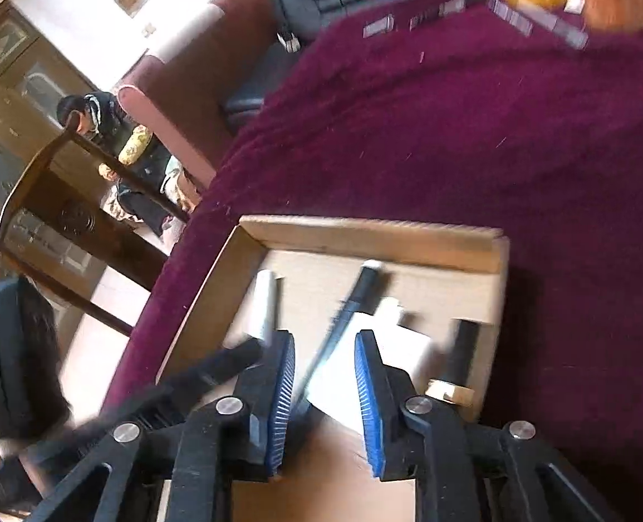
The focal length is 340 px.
- quick q: the white tube near [262, 304] farther from cam than the tray near [373, 235]?
- yes
- For this image, determine the depth of the charger near [340, 377].
- 6.4in
- Compare the desk near [563, 137] with pixel [125, 303]: which one is closer to the camera?
- the desk near [563, 137]
- Give me the depth of pixel [263, 21].
- 50.6in
- Pixel [374, 3] or pixel [94, 63]: which one is nearer the camera?
- pixel [374, 3]
- Please determine how far apart the tray near [373, 235] and the white tube near [262, 304] are.
- 4.0in
- For this image, determine the depth of pixel [496, 83].
- 9.6in
